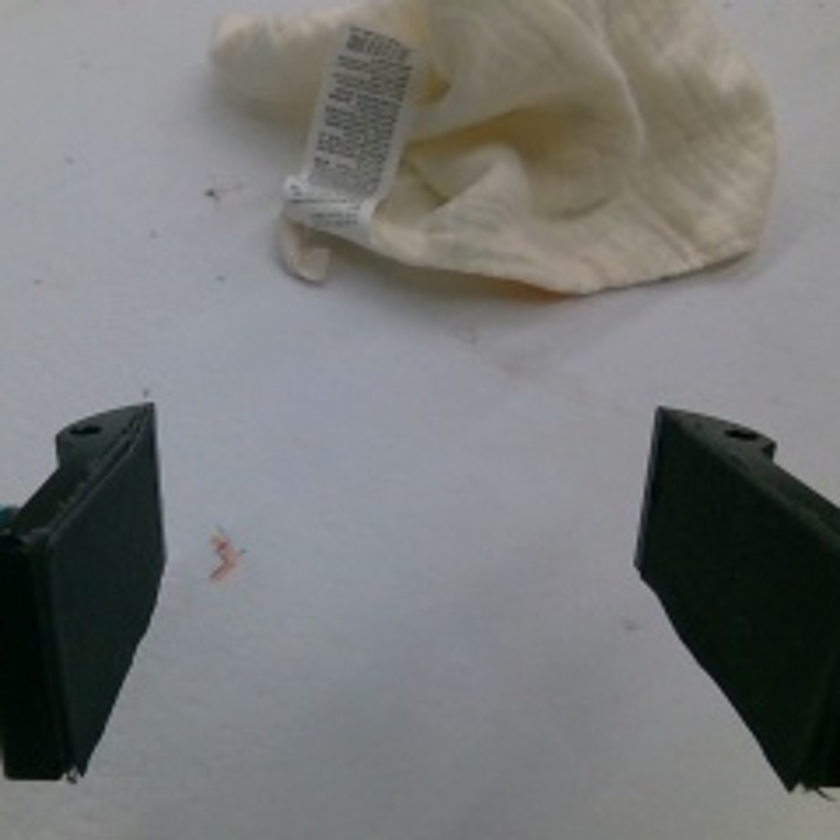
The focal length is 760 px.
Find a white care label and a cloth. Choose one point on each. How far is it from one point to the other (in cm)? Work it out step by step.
White care label: at (351, 124), depth ≈ 22.6 cm
Cloth: at (568, 148), depth ≈ 22.5 cm
Offset across the image ≈ 6.5 cm
Depth offset = 22.6 - 22.5 = 0.1 cm
Straight-line distance = √(offset across the image² + depth offset²) = √(6.5² + 0.1²) = 6.5 cm
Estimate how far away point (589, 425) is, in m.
0.193
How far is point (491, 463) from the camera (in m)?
0.185
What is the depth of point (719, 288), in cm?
22.5
